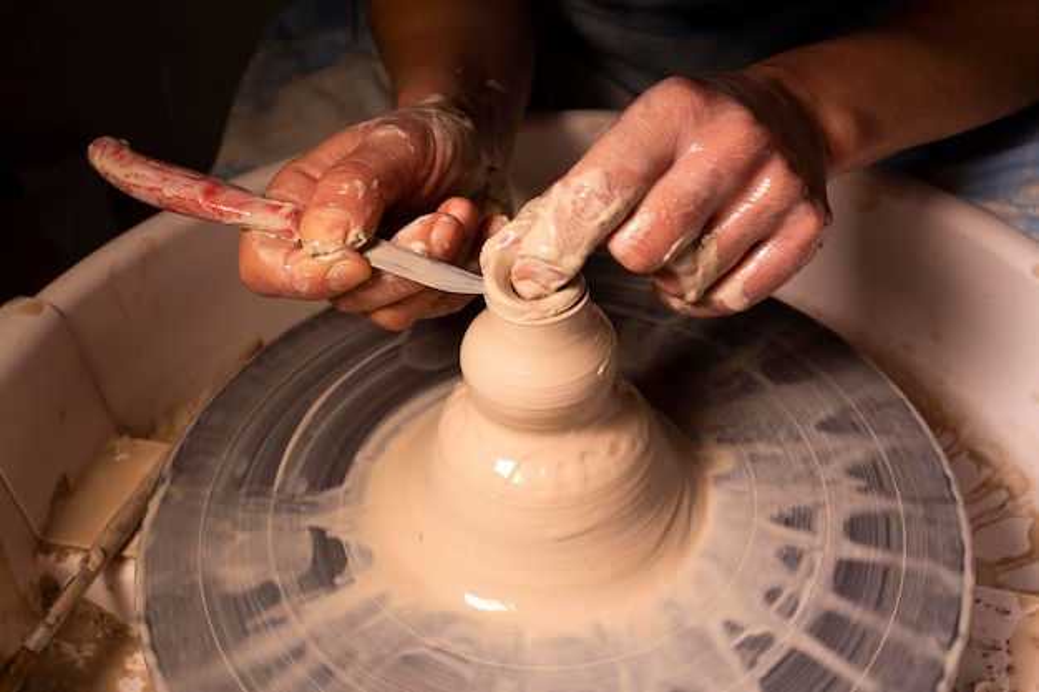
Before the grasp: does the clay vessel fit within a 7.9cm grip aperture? no
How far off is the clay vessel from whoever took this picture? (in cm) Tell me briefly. 58.4cm or so.
